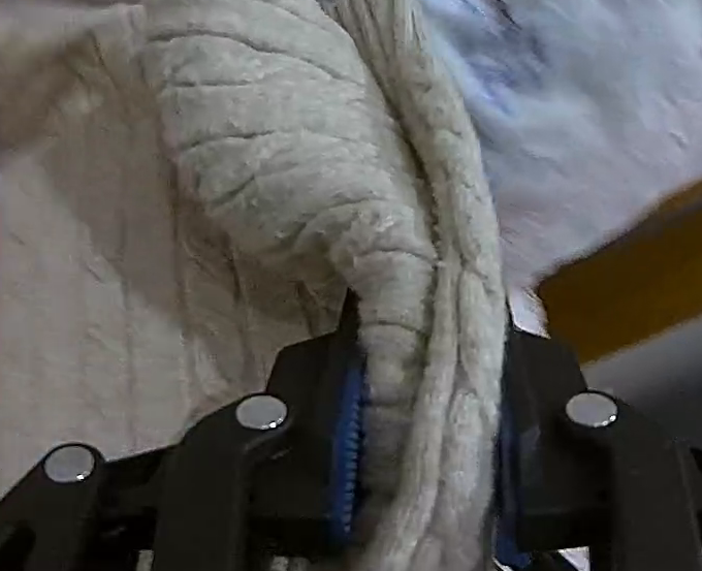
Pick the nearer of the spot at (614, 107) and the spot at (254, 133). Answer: the spot at (254, 133)
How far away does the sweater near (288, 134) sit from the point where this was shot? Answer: 10.7 centimeters
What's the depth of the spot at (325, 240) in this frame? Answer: 10.6 centimeters
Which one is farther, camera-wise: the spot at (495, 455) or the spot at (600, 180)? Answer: the spot at (600, 180)
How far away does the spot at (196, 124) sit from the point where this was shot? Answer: 11.0 centimeters
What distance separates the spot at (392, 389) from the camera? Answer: 9.4 centimeters
